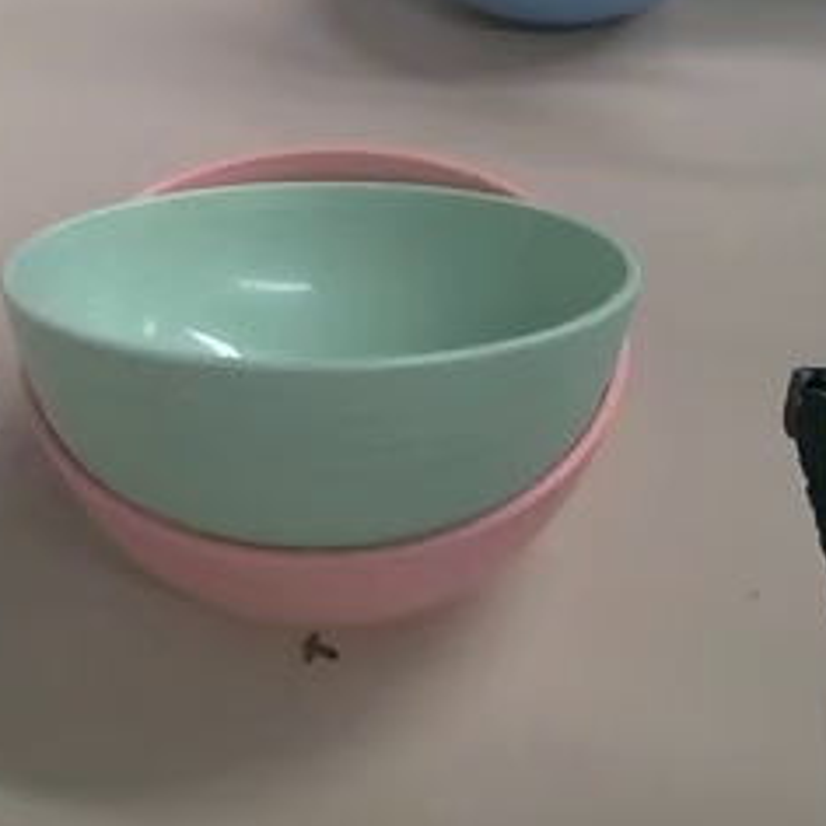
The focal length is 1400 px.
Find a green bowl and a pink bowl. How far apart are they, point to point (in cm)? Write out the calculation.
Green bowl: at (274, 425), depth ≈ 24.0 cm
Pink bowl: at (390, 582), depth ≈ 26.3 cm
Gap across the image ≈ 3.9 cm
Depth gap = 26.3 − 24.0 = 2.3 cm
Straight-line distance = √(gap across the image² + depth gap²) = √(3.9² + 2.3²) = 4.5 cm
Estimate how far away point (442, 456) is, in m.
0.24
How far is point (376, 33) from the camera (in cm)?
49.6
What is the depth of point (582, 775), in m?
0.28
